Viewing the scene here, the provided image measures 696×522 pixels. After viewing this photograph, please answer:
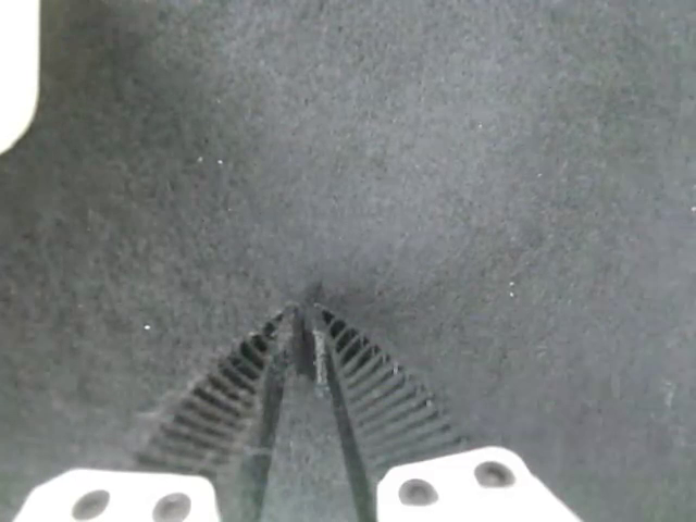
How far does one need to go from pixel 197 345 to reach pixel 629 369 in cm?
11.5

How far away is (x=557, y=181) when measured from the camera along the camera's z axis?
128mm

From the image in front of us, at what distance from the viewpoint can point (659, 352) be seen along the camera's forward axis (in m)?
0.135

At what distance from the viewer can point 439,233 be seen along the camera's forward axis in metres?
0.126

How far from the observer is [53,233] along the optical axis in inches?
4.63

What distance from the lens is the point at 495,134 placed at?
12.5 cm

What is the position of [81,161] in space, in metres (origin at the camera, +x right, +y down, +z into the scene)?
(-0.061, -0.022, 0.117)

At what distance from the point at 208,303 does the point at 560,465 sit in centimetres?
10.4

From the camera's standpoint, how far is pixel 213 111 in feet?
0.388

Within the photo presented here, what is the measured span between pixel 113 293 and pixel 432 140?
87mm

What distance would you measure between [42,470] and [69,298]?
4.3cm

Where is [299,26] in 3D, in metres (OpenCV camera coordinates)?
(-0.010, -0.054, 0.118)

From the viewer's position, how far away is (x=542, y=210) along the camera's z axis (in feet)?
0.421

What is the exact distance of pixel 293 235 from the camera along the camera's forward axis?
0.123m

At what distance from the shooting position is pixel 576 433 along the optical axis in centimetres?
13.5

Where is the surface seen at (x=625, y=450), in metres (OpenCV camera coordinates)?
(0.079, 0.055, 0.137)

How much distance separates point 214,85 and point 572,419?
0.417ft

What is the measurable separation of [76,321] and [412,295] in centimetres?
8.3
